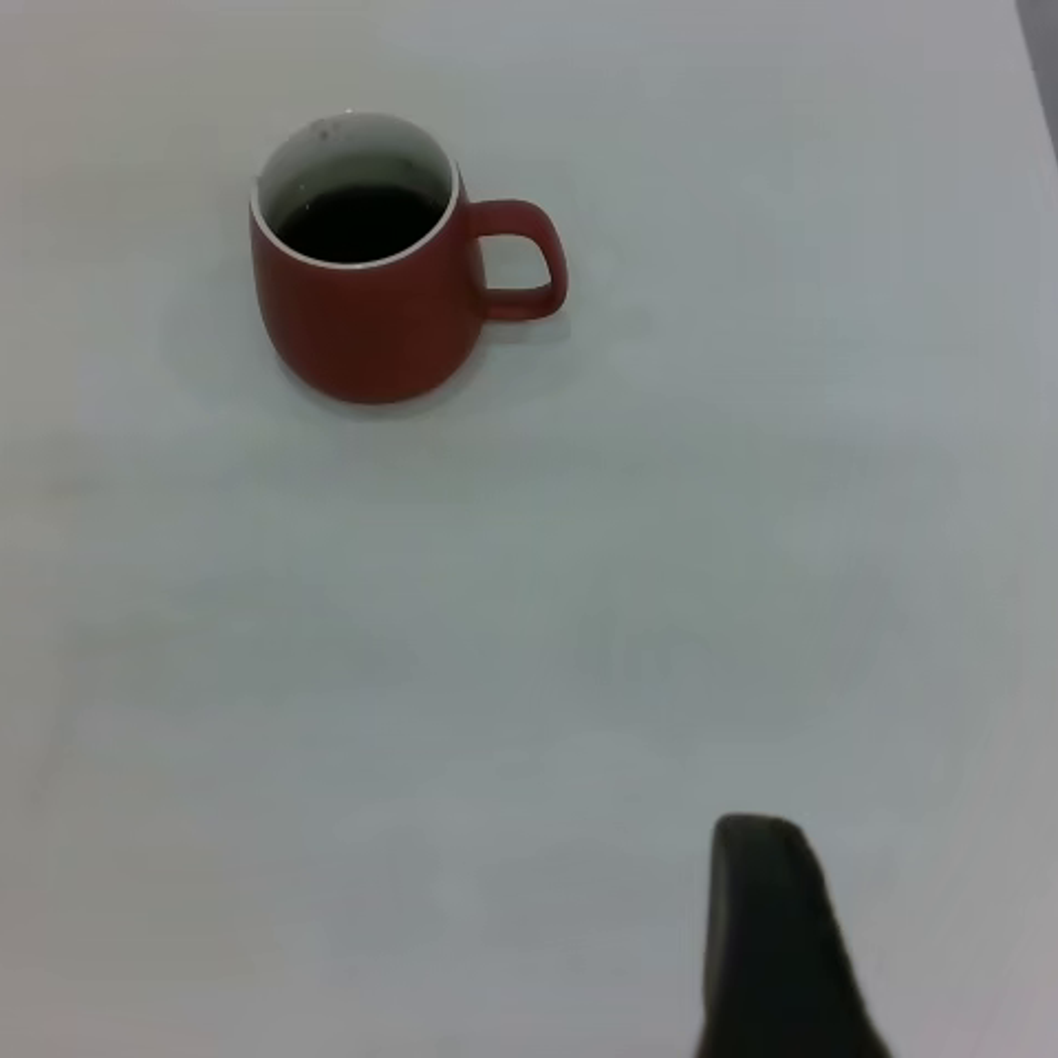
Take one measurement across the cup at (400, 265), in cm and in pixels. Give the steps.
True size ≈ 11.3 cm
Endpoints: (310, 123), (462, 363)
Apparent size = √((462 − 310)² + (363 − 123)²) = 284 px
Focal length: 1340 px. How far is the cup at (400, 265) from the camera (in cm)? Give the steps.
Depth = focal length × true size ÷ apparent size = 1340 × 11.3 ÷ 284 = 53.3 cm
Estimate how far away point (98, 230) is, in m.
0.618
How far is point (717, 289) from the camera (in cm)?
60.3
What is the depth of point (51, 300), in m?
0.598
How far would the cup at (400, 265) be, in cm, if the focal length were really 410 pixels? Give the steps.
Depth = focal length × true size ÷ apparent size = 410 × 11.3 ÷ 284 = 16.3 cm
